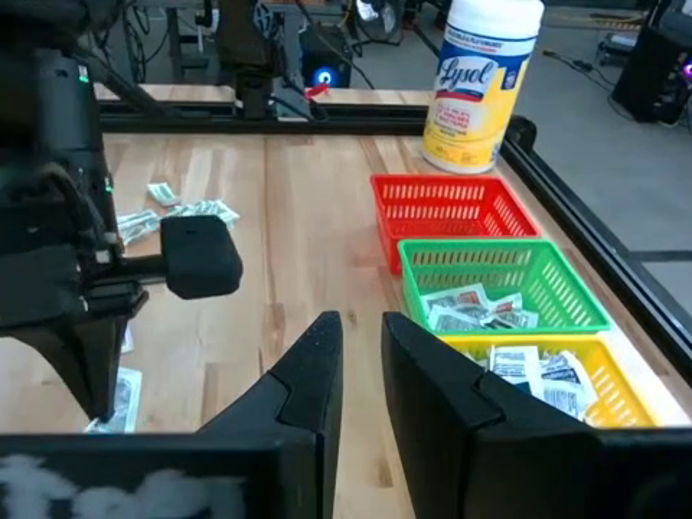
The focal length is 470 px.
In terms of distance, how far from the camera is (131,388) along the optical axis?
1.146 ft

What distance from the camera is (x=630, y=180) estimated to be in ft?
8.372

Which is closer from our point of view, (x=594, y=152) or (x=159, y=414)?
(x=159, y=414)

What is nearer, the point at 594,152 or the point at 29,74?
the point at 29,74

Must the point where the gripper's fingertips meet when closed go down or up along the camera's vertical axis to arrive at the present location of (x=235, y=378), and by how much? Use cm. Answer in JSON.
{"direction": "down", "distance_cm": 7.5}

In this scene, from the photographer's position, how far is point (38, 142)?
0.723ft

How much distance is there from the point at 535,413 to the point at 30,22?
250 millimetres

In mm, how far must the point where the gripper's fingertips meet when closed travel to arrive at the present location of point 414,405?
30

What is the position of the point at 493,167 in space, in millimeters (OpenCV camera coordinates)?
(211, -131, 680)

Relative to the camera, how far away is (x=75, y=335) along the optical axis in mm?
254

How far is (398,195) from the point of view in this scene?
527mm

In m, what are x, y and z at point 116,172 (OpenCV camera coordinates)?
(-0.290, -0.110, 0.578)

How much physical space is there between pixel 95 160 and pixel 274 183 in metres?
0.352

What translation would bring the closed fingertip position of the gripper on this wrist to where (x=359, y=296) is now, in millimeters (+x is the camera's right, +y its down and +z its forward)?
(6, 17, 343)

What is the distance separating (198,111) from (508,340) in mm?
555

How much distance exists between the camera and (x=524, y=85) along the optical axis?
11.599ft

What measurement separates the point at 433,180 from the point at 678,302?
5.852ft

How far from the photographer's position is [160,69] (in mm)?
2507

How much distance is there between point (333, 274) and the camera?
0.473 metres

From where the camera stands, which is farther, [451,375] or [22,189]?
[22,189]

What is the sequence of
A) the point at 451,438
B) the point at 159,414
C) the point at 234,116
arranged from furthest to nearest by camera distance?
1. the point at 234,116
2. the point at 159,414
3. the point at 451,438

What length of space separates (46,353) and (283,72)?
52.1 centimetres

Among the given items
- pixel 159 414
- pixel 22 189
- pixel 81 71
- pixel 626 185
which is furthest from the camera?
pixel 626 185

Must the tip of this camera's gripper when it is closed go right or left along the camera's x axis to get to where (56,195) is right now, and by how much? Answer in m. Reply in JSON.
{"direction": "left", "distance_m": 0.136}

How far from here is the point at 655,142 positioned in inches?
117.21

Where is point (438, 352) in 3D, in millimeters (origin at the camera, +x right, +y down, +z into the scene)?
(16, 16, 83)

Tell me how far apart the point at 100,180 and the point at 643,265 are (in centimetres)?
221.5
